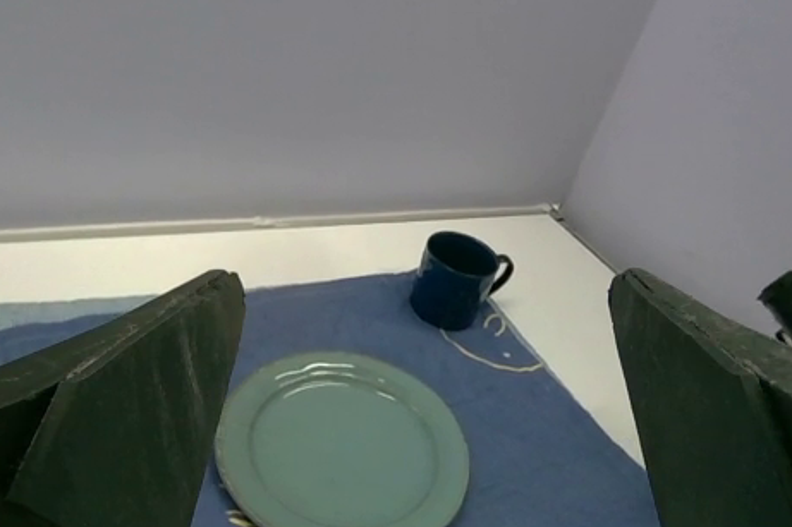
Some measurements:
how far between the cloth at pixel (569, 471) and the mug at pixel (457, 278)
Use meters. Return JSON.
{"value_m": 0.229}
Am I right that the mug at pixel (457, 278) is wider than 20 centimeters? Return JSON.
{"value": false}
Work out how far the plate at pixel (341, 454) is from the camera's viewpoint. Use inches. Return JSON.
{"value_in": 22.6}
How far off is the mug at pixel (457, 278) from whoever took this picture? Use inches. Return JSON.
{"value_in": 29.4}
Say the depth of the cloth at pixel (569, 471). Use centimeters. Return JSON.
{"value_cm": 64.3}
